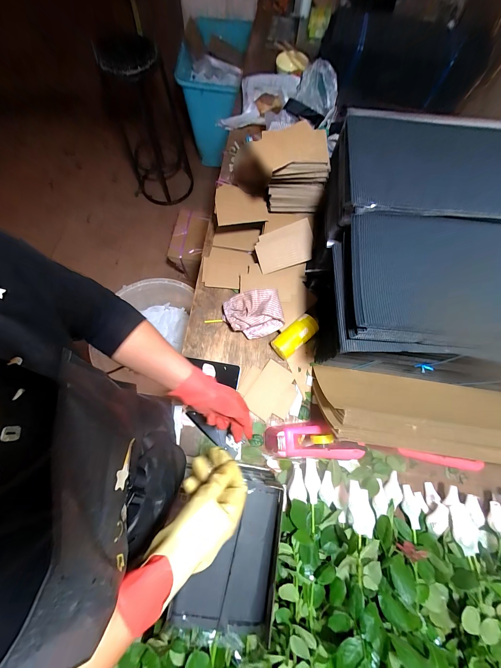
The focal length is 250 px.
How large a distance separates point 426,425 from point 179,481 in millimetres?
473

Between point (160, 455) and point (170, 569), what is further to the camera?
point (160, 455)

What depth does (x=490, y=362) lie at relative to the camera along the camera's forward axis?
45.0 centimetres

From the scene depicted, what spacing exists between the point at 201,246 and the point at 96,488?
1350 millimetres

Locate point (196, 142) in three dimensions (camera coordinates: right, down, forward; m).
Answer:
(-0.388, -1.376, 1.818)

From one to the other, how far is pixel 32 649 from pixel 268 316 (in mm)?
564

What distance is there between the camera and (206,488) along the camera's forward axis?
1.134ft

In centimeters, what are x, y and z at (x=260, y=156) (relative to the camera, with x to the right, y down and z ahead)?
(2.2, -40.4, 57.6)

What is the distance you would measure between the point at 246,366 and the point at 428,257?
455 mm

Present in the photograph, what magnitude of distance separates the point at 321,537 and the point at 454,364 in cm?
42.9

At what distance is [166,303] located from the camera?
136.2cm

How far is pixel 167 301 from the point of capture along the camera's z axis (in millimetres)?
1347

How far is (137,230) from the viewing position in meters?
1.854

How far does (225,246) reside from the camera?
2.568 ft

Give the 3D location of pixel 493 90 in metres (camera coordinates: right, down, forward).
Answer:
(0.799, -0.800, 0.835)

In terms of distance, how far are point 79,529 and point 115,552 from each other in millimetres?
74

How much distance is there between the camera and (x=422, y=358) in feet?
1.591

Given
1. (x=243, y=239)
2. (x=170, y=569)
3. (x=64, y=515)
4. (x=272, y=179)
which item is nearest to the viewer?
(x=64, y=515)

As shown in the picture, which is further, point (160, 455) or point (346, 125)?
point (346, 125)

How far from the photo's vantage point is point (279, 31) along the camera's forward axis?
1214 mm

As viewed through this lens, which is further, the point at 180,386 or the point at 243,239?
the point at 243,239

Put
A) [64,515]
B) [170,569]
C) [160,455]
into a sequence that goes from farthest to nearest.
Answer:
[160,455], [170,569], [64,515]

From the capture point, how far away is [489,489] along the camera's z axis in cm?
59.6
